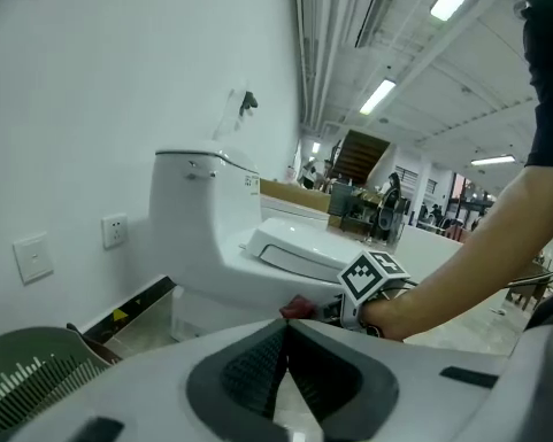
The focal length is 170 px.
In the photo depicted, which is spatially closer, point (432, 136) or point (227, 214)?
point (227, 214)

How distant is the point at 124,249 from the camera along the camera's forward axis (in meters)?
0.474

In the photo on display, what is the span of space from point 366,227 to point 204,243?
4.317 m

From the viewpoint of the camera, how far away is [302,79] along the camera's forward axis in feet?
8.482

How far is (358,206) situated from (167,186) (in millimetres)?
4408

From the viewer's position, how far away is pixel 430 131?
117.37 inches

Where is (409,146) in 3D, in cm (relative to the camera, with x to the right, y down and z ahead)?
(366.1, -216.3, 393.2)

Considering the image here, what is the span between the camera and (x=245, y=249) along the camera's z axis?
409mm

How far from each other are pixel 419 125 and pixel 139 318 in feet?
16.914

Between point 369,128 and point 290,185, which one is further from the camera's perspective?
point 369,128

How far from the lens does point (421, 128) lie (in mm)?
3029

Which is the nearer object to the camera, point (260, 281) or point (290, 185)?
point (260, 281)

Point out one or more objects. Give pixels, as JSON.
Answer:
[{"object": "white wall", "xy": [90, 93]}]

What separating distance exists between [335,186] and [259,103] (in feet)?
10.994

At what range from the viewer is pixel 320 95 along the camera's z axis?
2988 millimetres

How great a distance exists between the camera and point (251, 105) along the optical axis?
102.0 centimetres

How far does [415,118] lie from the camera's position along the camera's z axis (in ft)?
9.285

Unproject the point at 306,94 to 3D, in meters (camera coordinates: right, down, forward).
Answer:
(0.562, -2.523, 3.044)
